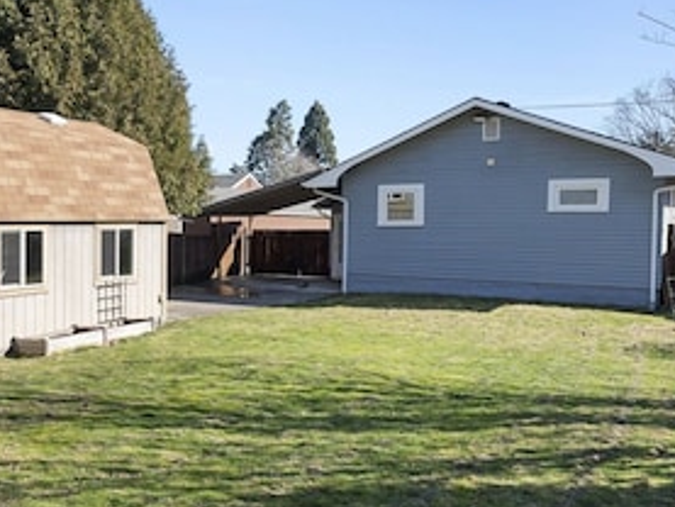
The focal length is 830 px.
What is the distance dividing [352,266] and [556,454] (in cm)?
1365

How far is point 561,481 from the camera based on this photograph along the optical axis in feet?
20.2

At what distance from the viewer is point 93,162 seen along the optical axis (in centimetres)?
1335

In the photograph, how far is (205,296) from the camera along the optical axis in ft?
65.0

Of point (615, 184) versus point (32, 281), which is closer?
point (32, 281)

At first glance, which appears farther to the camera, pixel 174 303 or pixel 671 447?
pixel 174 303

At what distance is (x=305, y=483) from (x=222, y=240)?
19659 mm

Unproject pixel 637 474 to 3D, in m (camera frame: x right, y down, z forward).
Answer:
(2.07, 1.57, 6.47)

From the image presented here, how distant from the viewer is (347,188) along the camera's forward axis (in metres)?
20.4

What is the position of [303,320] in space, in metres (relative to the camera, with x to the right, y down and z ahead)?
(-0.64, 1.16, 14.58)

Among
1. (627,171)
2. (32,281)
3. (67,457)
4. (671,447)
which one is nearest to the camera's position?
(67,457)

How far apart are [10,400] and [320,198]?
49.3 ft

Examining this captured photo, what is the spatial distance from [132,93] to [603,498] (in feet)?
62.0

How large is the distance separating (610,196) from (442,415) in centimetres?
1137

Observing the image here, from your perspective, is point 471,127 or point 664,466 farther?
point 471,127

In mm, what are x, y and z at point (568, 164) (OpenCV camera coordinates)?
(4592, -1835, 18397)

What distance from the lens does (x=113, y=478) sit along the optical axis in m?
5.57

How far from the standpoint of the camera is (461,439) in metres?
7.17

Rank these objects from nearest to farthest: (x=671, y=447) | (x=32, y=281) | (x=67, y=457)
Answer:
(x=67, y=457) → (x=671, y=447) → (x=32, y=281)

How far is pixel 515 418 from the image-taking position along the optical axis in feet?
26.4

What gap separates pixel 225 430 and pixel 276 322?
7.14 meters

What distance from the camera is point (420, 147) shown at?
19635 mm

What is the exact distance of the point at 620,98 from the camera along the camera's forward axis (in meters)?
53.1
